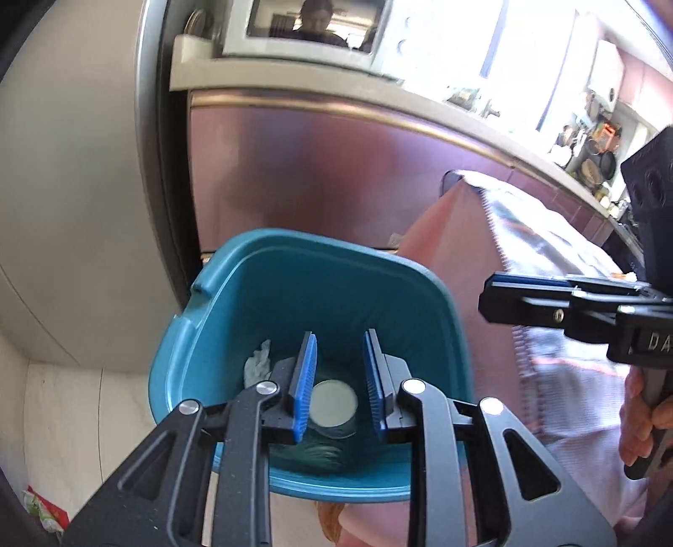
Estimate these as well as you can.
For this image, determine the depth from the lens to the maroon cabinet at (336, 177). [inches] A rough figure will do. I'd say 18 in.
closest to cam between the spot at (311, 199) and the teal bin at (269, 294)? The teal bin at (269, 294), it seems.
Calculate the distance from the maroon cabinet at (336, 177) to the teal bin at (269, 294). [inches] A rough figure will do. That's roughly 11 in.
